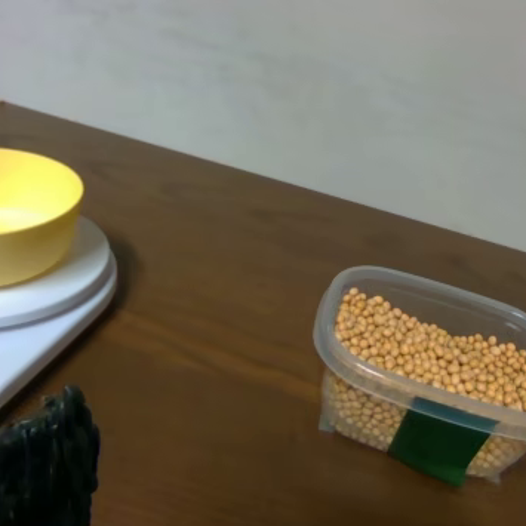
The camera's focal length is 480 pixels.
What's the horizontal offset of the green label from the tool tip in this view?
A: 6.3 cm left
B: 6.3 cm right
B
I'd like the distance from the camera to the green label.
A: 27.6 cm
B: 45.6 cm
A
